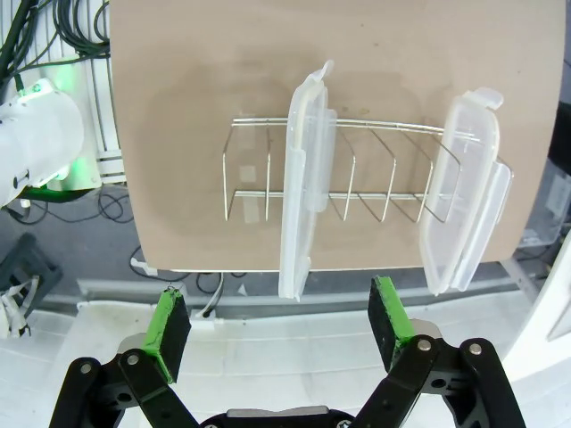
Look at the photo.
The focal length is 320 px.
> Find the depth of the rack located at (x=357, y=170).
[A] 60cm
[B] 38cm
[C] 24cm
B
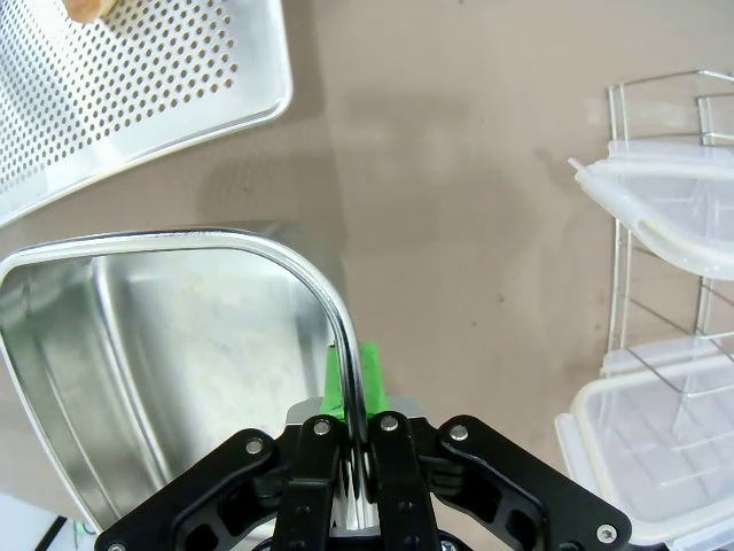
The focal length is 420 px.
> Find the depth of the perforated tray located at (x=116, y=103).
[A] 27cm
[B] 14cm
A
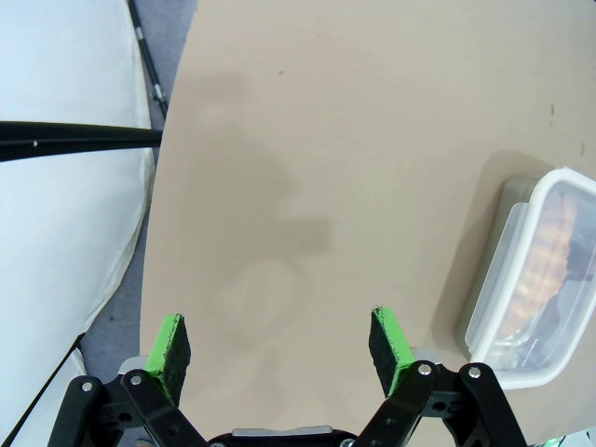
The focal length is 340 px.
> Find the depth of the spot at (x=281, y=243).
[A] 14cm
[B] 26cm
B
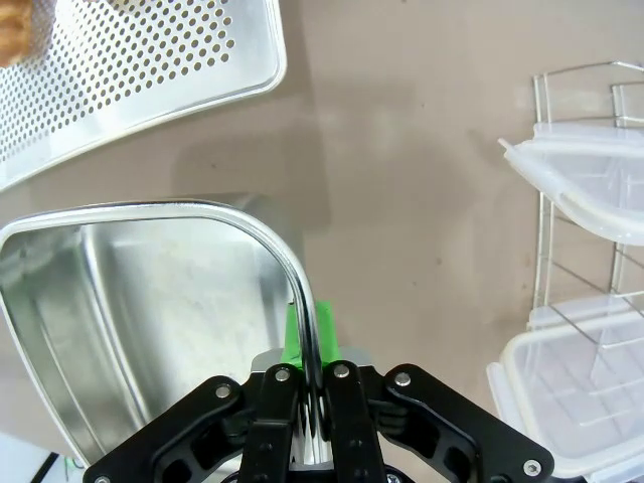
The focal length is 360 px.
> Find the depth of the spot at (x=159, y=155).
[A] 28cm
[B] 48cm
A
